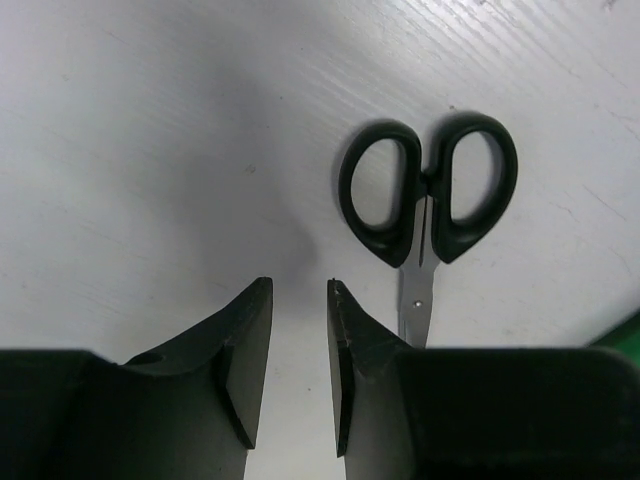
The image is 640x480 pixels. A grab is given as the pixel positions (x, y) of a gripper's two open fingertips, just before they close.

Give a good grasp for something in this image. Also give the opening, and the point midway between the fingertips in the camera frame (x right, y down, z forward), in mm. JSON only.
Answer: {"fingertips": [[329, 239], [543, 129]], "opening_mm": 88, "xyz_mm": [44, -21, 150]}

